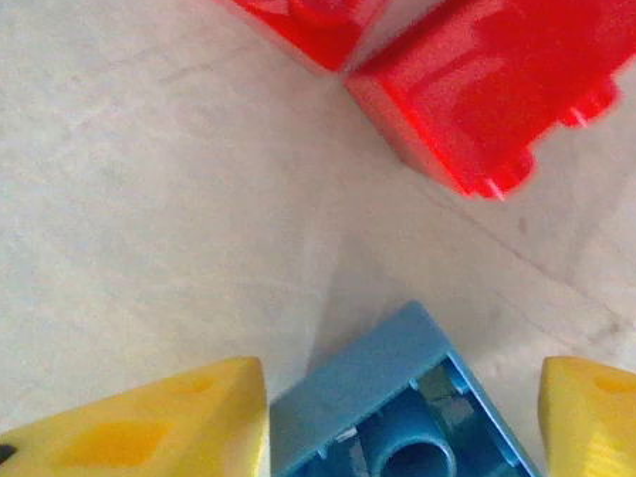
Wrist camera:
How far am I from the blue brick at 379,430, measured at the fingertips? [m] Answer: about 0.012 metres
